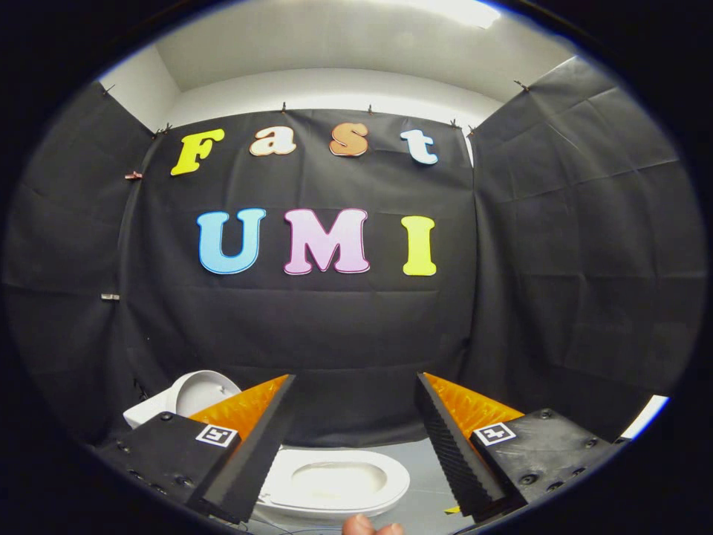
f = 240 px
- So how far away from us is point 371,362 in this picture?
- 96.8 centimeters
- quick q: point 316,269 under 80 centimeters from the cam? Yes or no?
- no
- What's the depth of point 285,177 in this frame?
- 104.8 centimeters
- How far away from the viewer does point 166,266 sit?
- 88.1 centimeters
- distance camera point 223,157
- 102.3 centimeters
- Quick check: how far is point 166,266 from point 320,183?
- 85.5 centimeters
